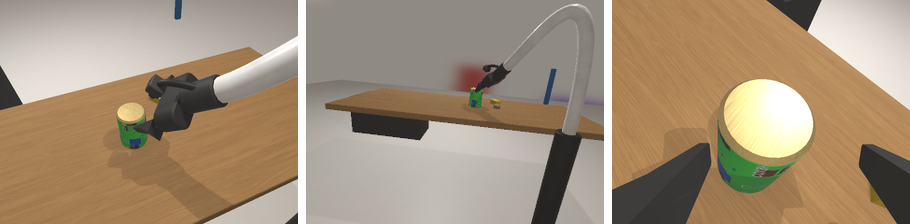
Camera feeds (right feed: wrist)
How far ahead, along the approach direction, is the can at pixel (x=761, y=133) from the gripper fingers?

0.7 cm.

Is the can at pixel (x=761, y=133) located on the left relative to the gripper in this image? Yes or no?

Yes.

